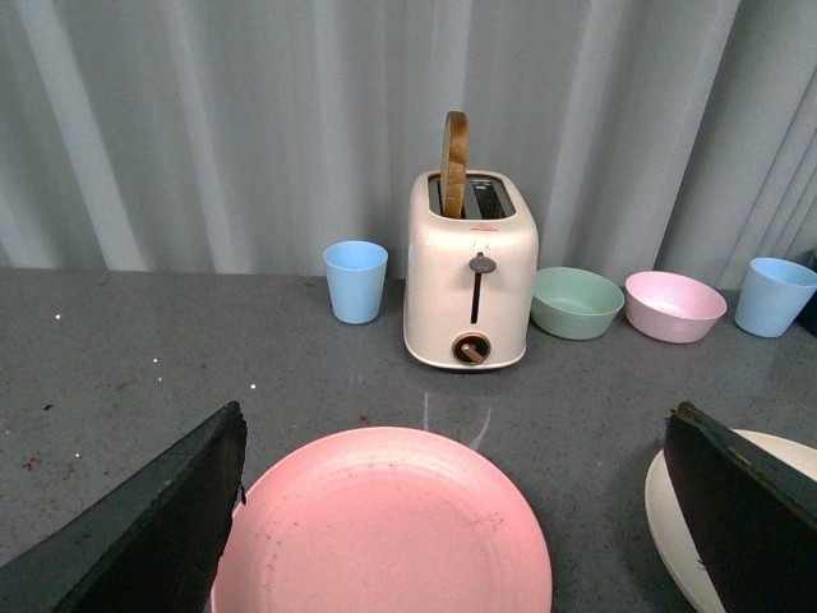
1. Relative to the gripper's current aim, how far over and up or down is the pink plate at (384,524)? Measure in centimetres. Number only. Count right and up as positive.
[-2.7, -27.6]
2. What forward advance puts the fingertips level with the pink plate at (384,524)? Measure in centimetres. Number only.
18.8
